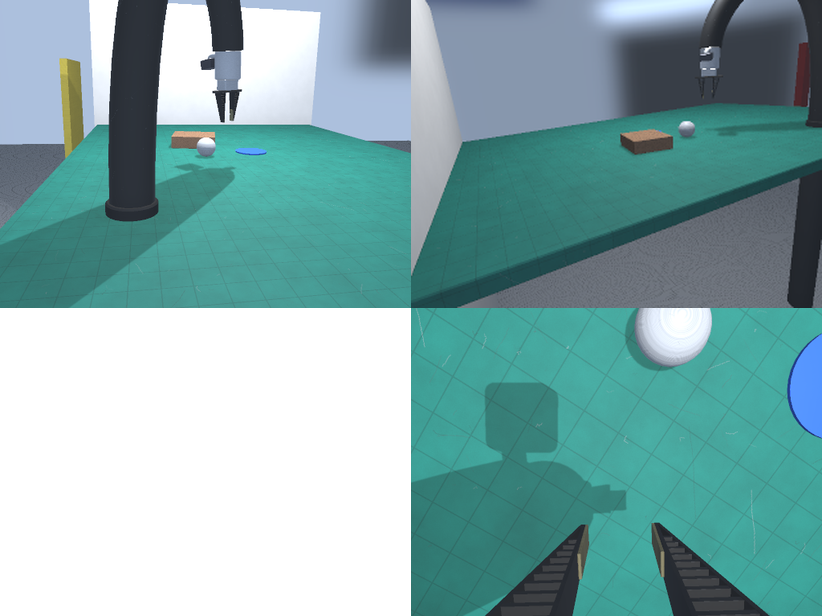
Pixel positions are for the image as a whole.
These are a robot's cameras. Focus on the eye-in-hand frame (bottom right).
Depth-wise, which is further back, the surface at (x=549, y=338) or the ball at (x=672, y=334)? the surface at (x=549, y=338)
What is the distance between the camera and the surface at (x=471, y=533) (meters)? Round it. I'd say 0.26 m.
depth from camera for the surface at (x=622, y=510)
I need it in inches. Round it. Its depth is about 10 in.
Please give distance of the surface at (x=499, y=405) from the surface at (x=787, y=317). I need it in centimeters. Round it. Straight line: 26 cm.
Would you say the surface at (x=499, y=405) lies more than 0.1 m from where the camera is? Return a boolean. True
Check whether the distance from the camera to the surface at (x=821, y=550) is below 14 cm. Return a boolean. False
